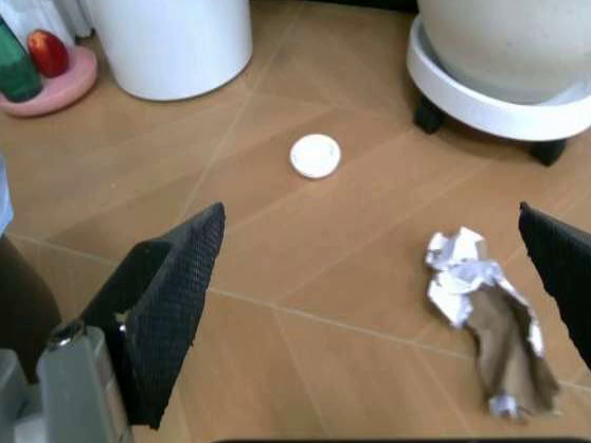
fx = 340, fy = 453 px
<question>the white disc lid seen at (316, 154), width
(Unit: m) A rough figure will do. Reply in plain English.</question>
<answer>For the white disc lid seen at (316, 154), the width is 0.09m.</answer>
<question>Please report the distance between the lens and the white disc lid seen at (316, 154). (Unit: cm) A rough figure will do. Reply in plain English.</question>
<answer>The estimated depth of the white disc lid seen at (316, 154) from the camera is 66cm.</answer>
